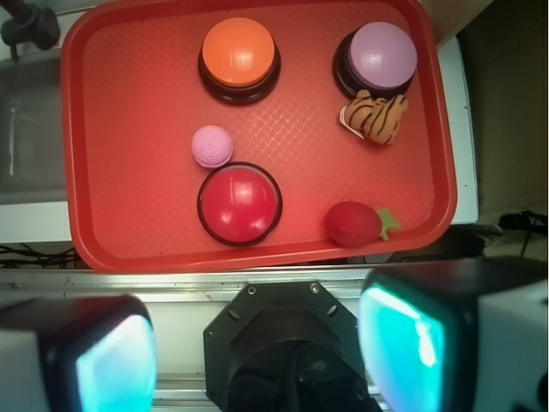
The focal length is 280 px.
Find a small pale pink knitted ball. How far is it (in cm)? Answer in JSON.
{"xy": [212, 144], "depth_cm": 27.5}
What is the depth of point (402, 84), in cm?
28.4
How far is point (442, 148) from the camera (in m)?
0.311
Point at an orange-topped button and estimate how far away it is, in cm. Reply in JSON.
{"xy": [239, 51], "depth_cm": 27.4}
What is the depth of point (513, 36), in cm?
26.2
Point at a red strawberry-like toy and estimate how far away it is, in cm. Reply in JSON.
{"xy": [354, 223], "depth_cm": 27.9}
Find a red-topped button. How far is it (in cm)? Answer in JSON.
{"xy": [239, 205], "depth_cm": 27.6}
